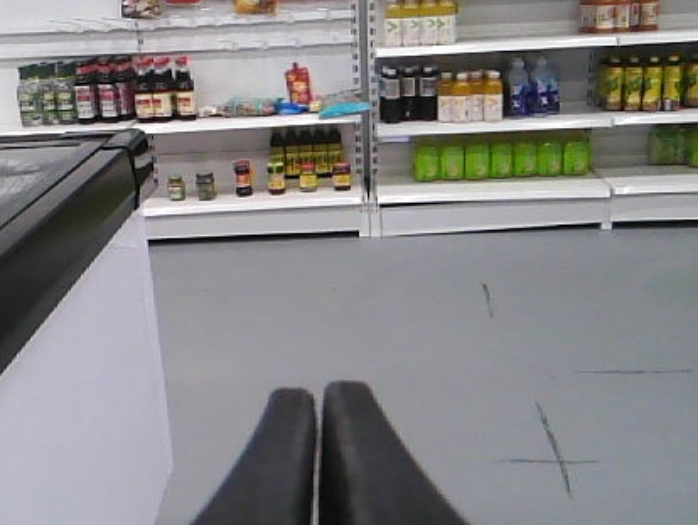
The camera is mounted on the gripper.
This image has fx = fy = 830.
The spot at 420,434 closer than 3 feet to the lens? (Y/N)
N.
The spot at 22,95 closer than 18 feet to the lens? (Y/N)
Y.
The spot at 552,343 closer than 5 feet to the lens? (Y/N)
N.
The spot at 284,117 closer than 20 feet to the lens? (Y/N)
Y.
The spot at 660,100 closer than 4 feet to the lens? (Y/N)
N.
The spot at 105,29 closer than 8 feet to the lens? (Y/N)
N.
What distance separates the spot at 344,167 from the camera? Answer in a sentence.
The camera's distance to the spot at 344,167 comes out to 10.9 feet.
